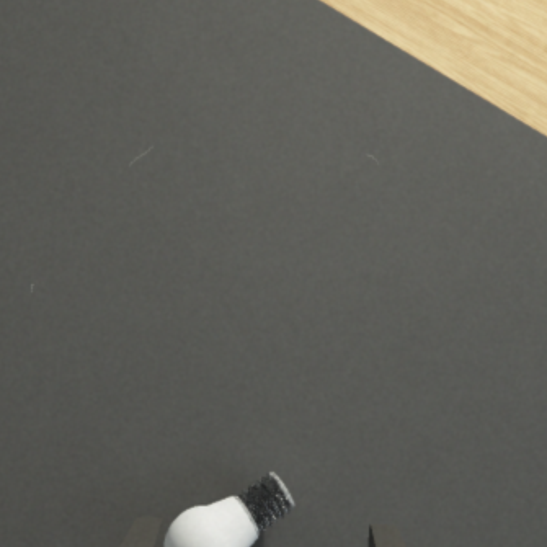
### If the end effector should aim straight at the spot at pixel (x=409, y=373), what in-plane move is needed? (in metres)
right 0.042 meters / up 0.015 meters

### need to line the fingers up with the bulb, which way, left or right?
left

### What is the forward (approach-axis) distance from the jaw tips to the bulb? (in metres)
0.011 meters

### How much reach is still needed along the approach axis to get level with the spot at pixel (x=409, y=373)? (in metres)
0.058 meters

